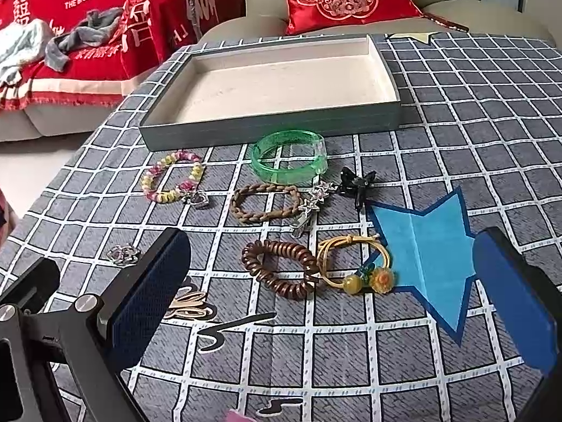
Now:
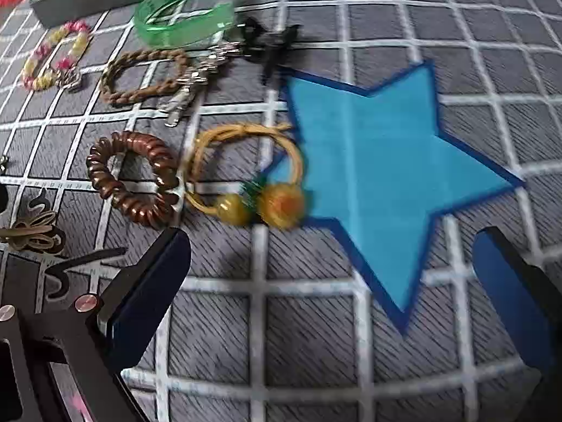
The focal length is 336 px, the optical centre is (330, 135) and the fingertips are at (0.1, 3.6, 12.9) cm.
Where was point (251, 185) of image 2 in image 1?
[366, 269]
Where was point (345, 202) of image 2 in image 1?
[417, 276]
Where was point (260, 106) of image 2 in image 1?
[357, 225]
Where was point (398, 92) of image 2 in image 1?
[441, 211]
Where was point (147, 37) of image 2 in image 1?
[263, 175]
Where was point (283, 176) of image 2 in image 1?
[380, 264]
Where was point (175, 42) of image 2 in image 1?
[287, 181]
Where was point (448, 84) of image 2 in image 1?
[471, 202]
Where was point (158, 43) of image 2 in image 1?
[270, 179]
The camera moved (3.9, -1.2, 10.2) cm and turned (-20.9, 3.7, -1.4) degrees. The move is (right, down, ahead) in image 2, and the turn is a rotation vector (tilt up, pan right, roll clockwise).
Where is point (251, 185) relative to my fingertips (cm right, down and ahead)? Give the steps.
In image 1: (366, 269)
Lens distortion: small
With the camera's turn undone = (366, 269) rotated by (20.9, -3.7, 1.4) degrees = (341, 140)
Disparity in x = 341 - 251 = 90 px
Pixels from centre = 341 - 330 = 11 px
Depth = (focal length × move right - pixels from centre × move ahead) / disparity = (336 × 3.9 - 11 × 10.2) / 90 = (1310.4 - 112.2) / 90 = 1198.2 / 90 = 13.3 cm
Right of the camera = (x - centre x) × depth / focal length = (251 - 330) × 13.3 / 336 = -3.1 cm
Down from the camera = (y - centre y) × depth / focal length = (185 - 135) × 13.3 / 336 = 2.0 cm
From the fingertips = (right, down, depth) - fingertips = (-3.1, 2.0, 13.3) - (0.1, 3.6, 12.9) = (-3.2, -1.6, 0.4) cm
If I closed now, would that point be between the fingertips? maybe
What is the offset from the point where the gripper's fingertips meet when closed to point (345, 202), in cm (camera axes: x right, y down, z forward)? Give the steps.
In image 1: (417, 276)
Lens distortion: too large to triangulate
Depth by eye ≈ 13.8 cm
Right of the camera = (x - centre x) × depth / focal length = (345 - 330) × 13.8 / 336 = 0.6 cm
Down from the camera = (y - centre y) × depth / focal length = (202 - 135) × 13.8 / 336 = 2.8 cm
From the fingertips = (right, down, depth) - fingertips = (0.6, 2.8, 13.8) - (0.1, 3.6, 12.9) = (0.5, -0.8, 0.9) cm
If I closed now, would that point be between the fingertips? maybe
